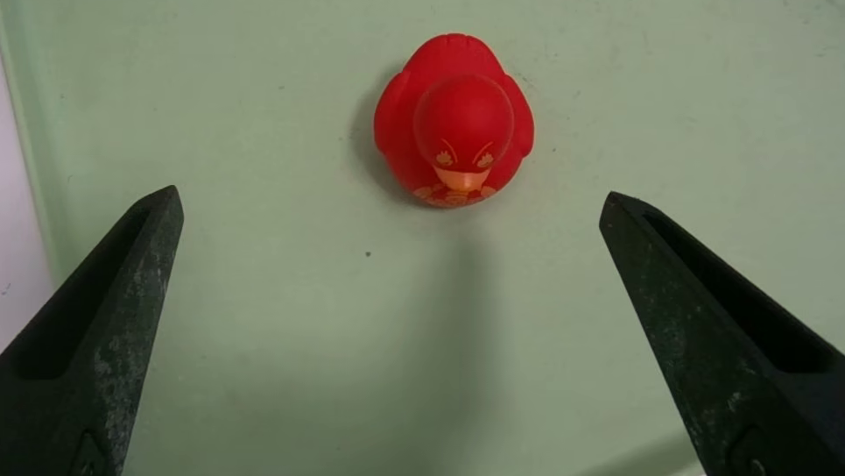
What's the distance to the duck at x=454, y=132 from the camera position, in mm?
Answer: 140mm
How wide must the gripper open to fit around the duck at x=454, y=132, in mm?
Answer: 45mm
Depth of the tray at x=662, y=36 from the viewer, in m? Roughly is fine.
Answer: 0.19m
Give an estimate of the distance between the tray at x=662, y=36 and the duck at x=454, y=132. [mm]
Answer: 106mm
